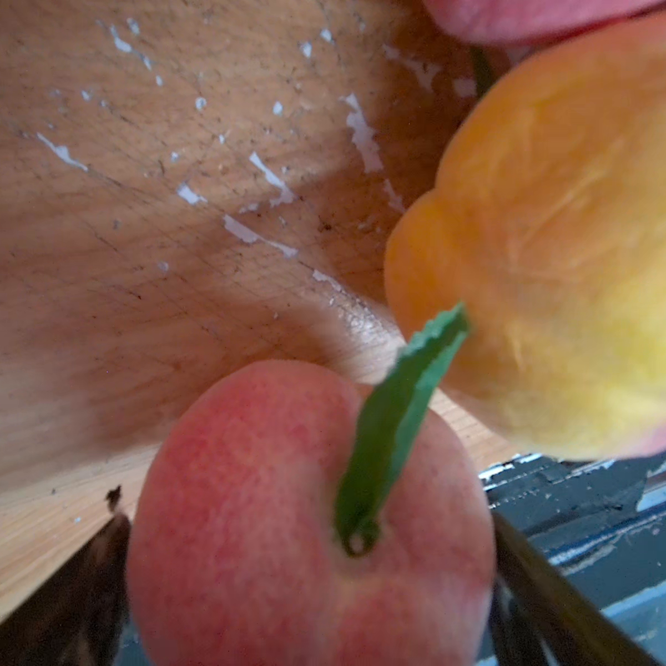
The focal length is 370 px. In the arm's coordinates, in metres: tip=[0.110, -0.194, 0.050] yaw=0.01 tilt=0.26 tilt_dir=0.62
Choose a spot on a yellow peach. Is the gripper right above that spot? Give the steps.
Yellow peach: pixel (615, 231)
Where the gripper would land: (266, 441)
Offset right in the image ~ 0.040 m
Offset up in the image ~ 0.073 m
Image right, in the arm's axes = (cos(yaw), sin(yaw)) = (cos(0.01), sin(0.01)) = (1.000, 0.010)
Image up, in the arm's axes = (-sin(yaw), cos(yaw)) = (-0.010, 1.000)
Move = offset right * image right + offset up * image up = 0.040 * (1.000, 0.010) + 0.073 * (-0.010, 1.000) = (0.039, 0.073) m
New position = tip + move = (0.110, -0.194) + (0.039, 0.073) = (0.149, -0.121) m
Distance to move = sqrt(0.039**2 + 0.073**2) = 0.083 m
Lined up (within 0.02 m)? 0.083 >= 0.02, so no
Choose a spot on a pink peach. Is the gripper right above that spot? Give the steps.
Pink peach: pixel (270, 519)
Where the gripper would land: (266, 441)
Offset right in the image ~ -0.008 m
Offset up in the image ~ 0.028 m (measured parallel to the ground, though from here the point appears below the landing spot)
Image right, in the arm's axes = (cos(yaw), sin(yaw)) = (cos(0.01), sin(0.01)) = (1.000, 0.010)
Image up, in the arm's axes = (-sin(yaw), cos(yaw)) = (-0.010, 1.000)
Move = offset right * image right + offset up * image up = -0.008 * (1.000, 0.010) + 0.028 * (-0.010, 1.000) = (-0.008, 0.028) m
New position = tip + move = (0.110, -0.194) + (-0.008, 0.028) = (0.102, -0.166) m
Distance to move = sqrt((-0.008)**2 + 0.028**2) = 0.029 m
Lined up (within 0.02 m)? 0.029 >= 0.02, so no
